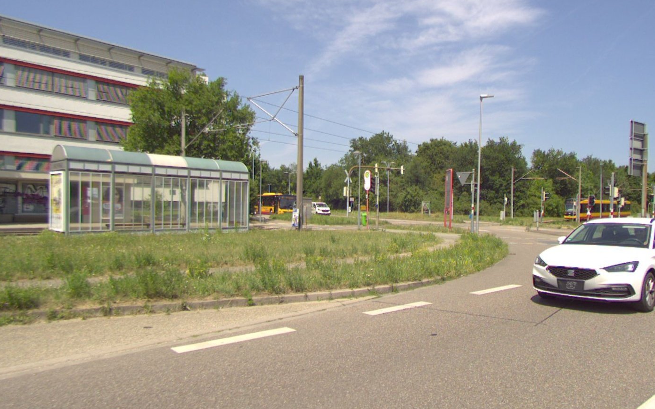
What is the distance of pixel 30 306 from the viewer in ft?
20.9

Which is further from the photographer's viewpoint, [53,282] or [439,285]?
[439,285]

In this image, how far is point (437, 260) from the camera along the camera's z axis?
1143 centimetres

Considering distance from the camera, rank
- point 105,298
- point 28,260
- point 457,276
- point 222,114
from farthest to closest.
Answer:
point 222,114
point 457,276
point 28,260
point 105,298

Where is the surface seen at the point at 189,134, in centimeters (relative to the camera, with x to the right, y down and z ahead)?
(-899, -437, 3098)

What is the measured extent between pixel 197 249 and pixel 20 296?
6163 mm

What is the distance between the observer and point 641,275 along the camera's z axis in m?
6.94

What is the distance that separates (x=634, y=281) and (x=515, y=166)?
76500 millimetres

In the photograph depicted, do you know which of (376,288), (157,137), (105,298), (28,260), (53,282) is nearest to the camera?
(105,298)

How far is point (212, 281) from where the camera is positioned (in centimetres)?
785

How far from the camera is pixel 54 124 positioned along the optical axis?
36.7 m

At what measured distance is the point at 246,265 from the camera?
10684 mm

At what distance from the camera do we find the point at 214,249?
505 inches

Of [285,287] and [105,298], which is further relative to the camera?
[285,287]

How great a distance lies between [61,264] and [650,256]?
10238mm

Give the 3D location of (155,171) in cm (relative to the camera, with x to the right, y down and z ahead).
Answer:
(-618, -112, 1712)

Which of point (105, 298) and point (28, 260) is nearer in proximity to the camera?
point (105, 298)

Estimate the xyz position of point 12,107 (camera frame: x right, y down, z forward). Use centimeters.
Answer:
(-2260, -672, 3474)

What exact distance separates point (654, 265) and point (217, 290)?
22.9ft

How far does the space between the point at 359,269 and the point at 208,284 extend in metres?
3.56

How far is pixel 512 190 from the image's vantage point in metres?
64.1

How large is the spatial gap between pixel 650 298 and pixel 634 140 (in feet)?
77.0

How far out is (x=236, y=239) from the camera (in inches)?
620
